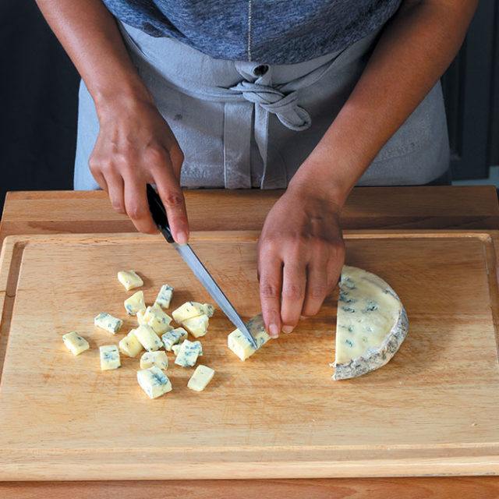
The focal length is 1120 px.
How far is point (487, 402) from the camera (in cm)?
106.8
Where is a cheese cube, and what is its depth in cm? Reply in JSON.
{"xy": [245, 343], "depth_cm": 110.3}
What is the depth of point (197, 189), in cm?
131.4
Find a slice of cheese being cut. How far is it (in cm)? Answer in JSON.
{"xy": [366, 323], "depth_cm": 112.1}
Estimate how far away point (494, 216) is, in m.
1.261
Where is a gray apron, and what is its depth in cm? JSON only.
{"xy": [264, 117], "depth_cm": 123.4}
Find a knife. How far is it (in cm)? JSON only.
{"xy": [195, 265], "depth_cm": 115.4}
